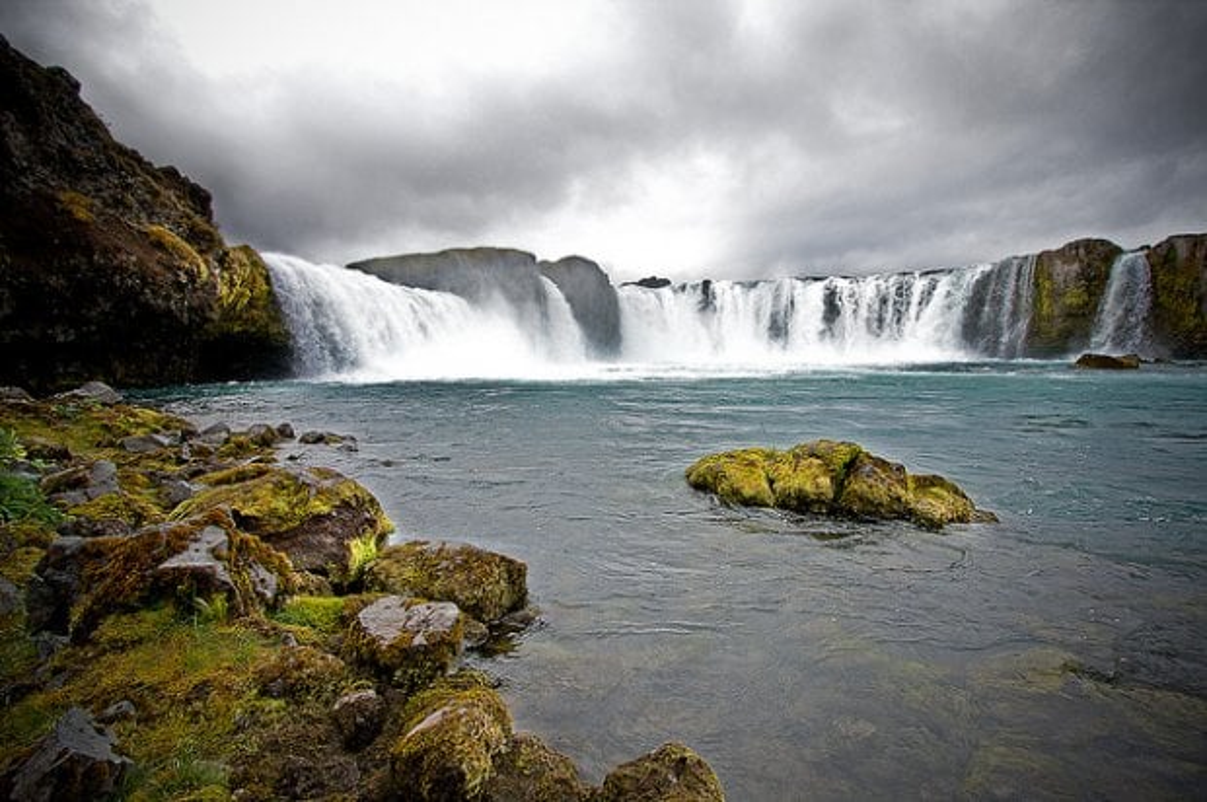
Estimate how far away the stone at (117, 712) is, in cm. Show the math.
Edges: (98, 716), (137, 709)
Physical size ≈ 21.0 cm
Size in the image = √((137 - 98)² + (716 - 709)²) = 40 px
Focal length ≈ 580 px
Depth = focal length · physical size / size in the image = 580 · 21.0 / 40 = 304.5 cm
